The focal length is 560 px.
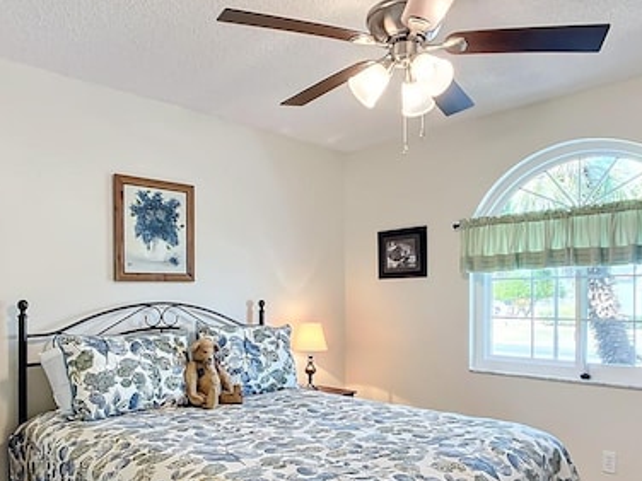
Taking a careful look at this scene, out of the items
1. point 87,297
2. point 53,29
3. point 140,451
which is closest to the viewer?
point 140,451

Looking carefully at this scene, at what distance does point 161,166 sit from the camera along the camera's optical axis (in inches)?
141

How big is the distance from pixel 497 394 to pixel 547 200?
131cm

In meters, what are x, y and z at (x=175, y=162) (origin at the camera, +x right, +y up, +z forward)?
(-0.94, 0.49, 3.67)

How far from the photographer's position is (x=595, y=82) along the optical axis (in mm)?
3279

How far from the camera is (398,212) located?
435 cm

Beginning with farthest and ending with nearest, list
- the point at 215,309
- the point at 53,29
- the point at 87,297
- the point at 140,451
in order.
the point at 215,309, the point at 87,297, the point at 53,29, the point at 140,451

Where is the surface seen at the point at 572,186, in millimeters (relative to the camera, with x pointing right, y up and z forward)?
(1575, 328, 3509)

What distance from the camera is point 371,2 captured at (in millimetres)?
2379

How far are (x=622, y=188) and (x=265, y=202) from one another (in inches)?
92.7

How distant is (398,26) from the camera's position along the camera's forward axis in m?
2.05

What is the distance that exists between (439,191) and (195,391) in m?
2.27

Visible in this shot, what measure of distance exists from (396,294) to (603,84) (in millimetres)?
1961

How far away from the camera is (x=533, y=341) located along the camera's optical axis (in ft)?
11.7

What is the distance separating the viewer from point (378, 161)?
14.9ft

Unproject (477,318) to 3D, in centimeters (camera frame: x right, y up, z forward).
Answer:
(109, -55, 384)

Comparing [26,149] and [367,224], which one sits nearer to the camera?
[26,149]

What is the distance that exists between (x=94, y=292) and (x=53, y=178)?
670 mm

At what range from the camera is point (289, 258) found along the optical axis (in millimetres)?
4299

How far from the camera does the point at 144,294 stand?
3447 millimetres

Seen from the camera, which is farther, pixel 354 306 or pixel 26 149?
pixel 354 306

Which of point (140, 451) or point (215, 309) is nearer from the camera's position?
point (140, 451)

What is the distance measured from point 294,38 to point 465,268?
1959 millimetres
